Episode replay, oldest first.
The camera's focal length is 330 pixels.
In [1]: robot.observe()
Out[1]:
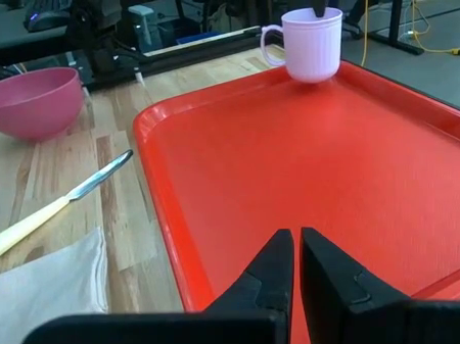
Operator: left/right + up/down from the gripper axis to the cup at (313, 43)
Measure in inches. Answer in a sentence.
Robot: For the TCP to aim directly at the cup at (313, 43), the required in-plane correction is 2.4 inches to the right and 3.1 inches up.
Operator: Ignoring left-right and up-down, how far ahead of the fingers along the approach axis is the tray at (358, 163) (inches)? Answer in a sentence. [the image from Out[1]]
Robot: Along where the gripper points, the separation between its tips and the tray at (358, 163) is 10.0 inches.
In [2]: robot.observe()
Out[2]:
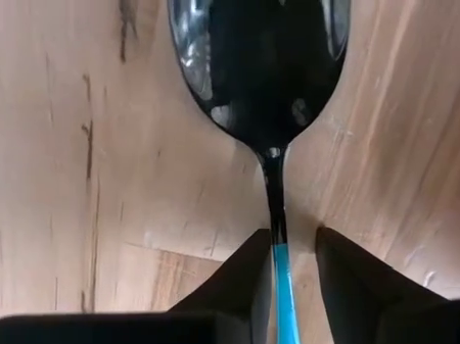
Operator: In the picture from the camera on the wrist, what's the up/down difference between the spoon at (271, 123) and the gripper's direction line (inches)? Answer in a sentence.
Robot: Viewed through the wrist-mounted camera, the spoon at (271, 123) is displaced vertically from the gripper's boresight by 1.6 inches up.
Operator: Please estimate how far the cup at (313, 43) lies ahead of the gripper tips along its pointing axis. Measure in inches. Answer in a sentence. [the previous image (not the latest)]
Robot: Ignoring sideways offset, the cup at (313, 43) is ahead of the fingertips along the approach axis by 16.0 inches.
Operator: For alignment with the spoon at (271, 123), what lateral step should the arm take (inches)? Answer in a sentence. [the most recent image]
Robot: I need to move sideways to line up with the spoon at (271, 123), and the move is 0.3 inches to the left.
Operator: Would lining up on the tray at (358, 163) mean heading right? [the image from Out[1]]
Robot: Yep.
